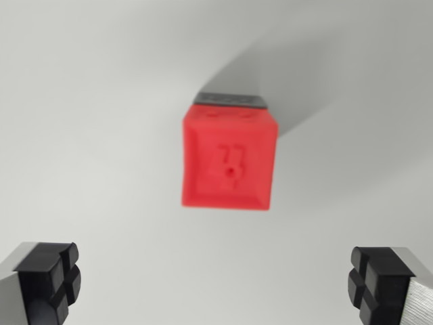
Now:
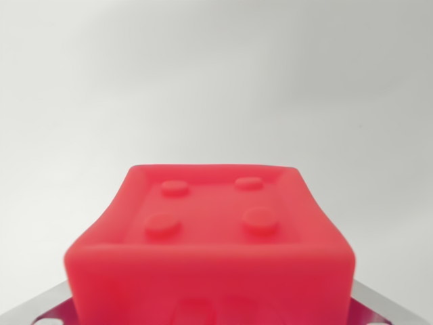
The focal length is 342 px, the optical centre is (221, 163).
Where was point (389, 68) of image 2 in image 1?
out of view
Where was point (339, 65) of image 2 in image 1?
out of view
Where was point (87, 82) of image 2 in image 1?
out of view
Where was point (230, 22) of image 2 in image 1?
out of view
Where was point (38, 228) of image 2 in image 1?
[120, 71]
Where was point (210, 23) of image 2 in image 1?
out of view
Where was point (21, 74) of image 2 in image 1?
out of view
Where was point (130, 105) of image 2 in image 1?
out of view
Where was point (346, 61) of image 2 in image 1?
out of view
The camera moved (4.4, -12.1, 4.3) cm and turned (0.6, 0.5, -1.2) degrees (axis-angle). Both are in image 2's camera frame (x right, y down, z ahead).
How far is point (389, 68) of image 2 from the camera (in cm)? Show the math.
Same point in image 1: out of view, so can't triangulate
Depth by eye ~ 21.0 cm
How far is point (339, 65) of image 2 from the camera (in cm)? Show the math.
Same point in image 1: out of view, so can't triangulate
Depth by eye ~ 21.0 cm
